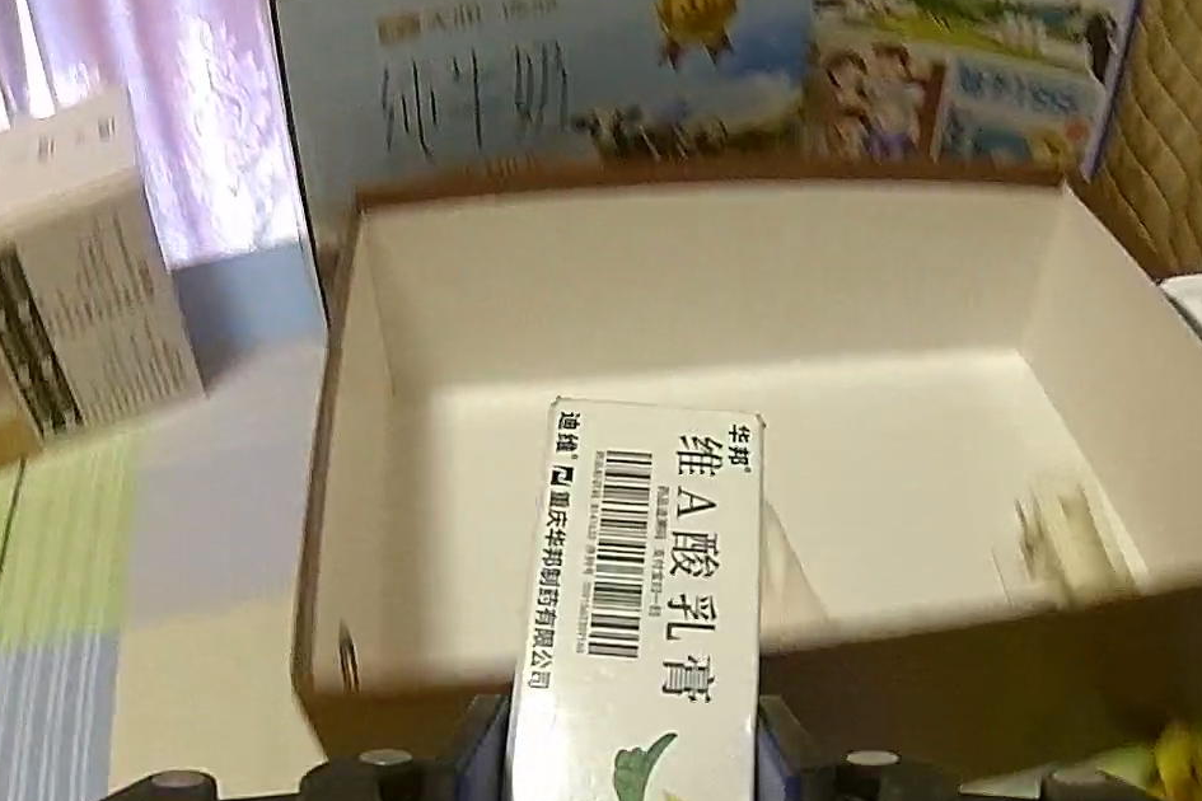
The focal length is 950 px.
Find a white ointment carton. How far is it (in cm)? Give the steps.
Pixel: (646, 683)
Edge pixels: (514, 682), (756, 701)
Size in pixels = √((756 − 514)² + (701 − 682)²) = 243 px
Real size ≈ 3.6 cm
Depth = focal length × real size / size in pixels = 950 × 3.6 / 243 = 14.1 cm
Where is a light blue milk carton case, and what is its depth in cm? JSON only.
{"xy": [545, 47], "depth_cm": 40.4}
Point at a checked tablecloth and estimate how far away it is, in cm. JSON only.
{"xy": [61, 568], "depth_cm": 37.5}
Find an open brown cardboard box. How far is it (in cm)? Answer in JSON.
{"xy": [824, 645], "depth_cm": 22.3}
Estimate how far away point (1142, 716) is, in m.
0.303
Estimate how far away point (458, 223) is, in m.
0.392
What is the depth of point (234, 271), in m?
0.534
